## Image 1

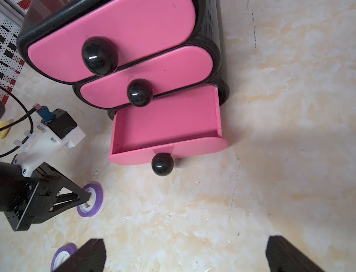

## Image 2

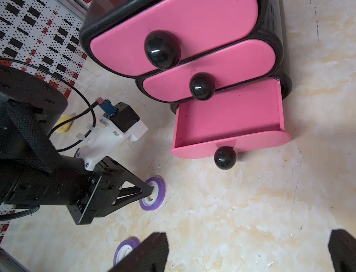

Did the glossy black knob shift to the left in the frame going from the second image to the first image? yes
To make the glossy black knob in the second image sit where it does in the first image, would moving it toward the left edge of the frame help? yes
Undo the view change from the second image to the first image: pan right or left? left
